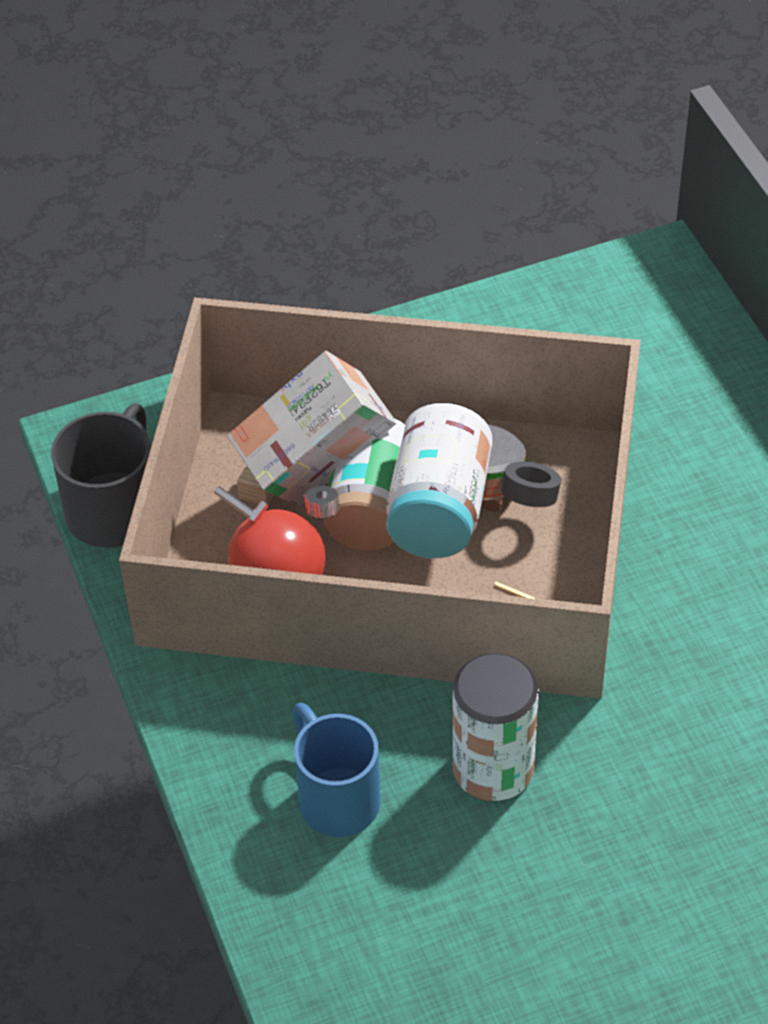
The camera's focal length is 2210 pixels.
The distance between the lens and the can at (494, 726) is 1.7 m.
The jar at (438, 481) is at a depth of 1.8 m.
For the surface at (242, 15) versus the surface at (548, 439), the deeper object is the surface at (242, 15).
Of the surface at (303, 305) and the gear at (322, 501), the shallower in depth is the gear at (322, 501).
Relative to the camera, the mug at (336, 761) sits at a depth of 1.8 m.
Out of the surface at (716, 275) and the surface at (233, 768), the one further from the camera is the surface at (716, 275).
